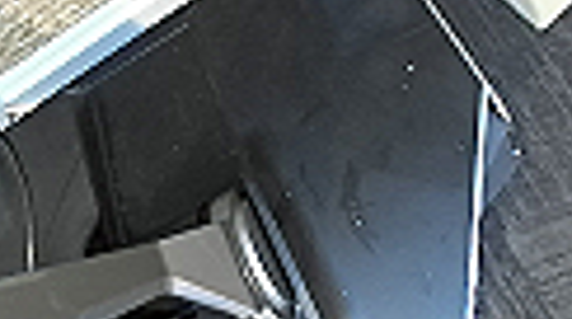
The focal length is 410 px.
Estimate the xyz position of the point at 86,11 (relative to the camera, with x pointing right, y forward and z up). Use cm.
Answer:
(-36.0, 69.9, 26.8)

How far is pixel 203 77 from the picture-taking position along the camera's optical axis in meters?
0.509

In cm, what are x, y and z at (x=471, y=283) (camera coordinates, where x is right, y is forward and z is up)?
(15.5, 36.9, -10.5)

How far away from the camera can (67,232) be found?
0.475 m

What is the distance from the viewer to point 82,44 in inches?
28.53

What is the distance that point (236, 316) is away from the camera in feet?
0.987

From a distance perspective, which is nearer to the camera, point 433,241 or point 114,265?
point 114,265

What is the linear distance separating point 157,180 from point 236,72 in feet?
0.535

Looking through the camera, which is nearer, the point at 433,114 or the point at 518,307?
the point at 433,114

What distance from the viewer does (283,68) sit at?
444 millimetres

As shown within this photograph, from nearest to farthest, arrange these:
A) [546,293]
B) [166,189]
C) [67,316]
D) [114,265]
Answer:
[67,316], [114,265], [166,189], [546,293]

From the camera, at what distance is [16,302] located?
0.143m

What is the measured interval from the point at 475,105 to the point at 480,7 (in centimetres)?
36.4

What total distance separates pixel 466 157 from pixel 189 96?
315 mm

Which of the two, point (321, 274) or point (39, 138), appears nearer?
point (321, 274)

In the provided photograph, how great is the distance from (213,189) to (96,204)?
14.8 centimetres

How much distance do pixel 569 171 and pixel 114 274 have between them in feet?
2.129

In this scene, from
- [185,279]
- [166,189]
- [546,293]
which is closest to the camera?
[185,279]

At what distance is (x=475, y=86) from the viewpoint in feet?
1.300

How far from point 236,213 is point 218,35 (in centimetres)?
22.9

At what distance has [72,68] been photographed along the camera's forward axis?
0.760m

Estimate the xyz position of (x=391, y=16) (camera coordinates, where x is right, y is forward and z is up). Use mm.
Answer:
(103, 424, 143)

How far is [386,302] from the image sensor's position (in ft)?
1.250
